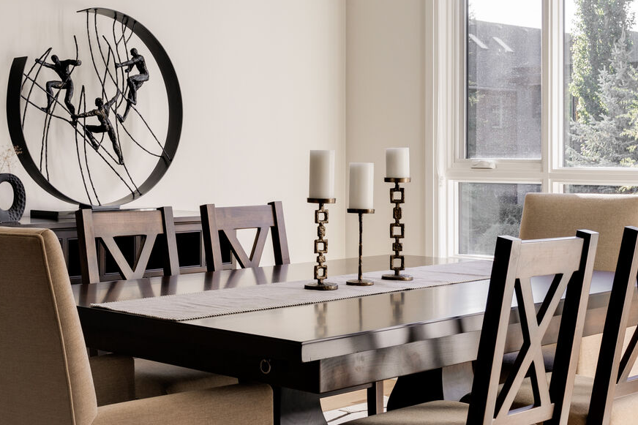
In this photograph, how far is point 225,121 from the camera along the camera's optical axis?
471 cm

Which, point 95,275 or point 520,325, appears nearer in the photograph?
point 520,325

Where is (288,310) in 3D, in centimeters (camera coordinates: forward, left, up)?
(234, 7, -23)

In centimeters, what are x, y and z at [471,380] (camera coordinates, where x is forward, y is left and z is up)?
(305, -45, -50)

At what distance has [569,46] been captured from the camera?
4622mm

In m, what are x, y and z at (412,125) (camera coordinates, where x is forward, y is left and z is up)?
(5.07, -0.46, 0.44)

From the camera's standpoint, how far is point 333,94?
5261 mm

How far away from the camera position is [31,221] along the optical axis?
144 inches

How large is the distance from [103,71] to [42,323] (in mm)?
2487

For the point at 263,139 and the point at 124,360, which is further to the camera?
the point at 263,139

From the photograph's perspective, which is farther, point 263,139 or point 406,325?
point 263,139

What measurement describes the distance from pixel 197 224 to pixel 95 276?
3.12 ft

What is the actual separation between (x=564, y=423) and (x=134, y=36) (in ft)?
8.76

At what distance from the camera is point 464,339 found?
232cm

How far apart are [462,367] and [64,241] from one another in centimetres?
147

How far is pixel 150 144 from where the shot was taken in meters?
4.37

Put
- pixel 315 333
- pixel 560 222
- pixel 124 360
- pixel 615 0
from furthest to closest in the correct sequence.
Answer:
pixel 615 0 → pixel 560 222 → pixel 124 360 → pixel 315 333

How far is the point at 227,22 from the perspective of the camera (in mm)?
4701

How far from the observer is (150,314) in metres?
2.23

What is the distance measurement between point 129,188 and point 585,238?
8.06 feet

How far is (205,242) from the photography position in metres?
3.27

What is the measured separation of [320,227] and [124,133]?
182cm

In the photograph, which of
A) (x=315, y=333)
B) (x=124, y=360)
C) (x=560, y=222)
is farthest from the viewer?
(x=560, y=222)
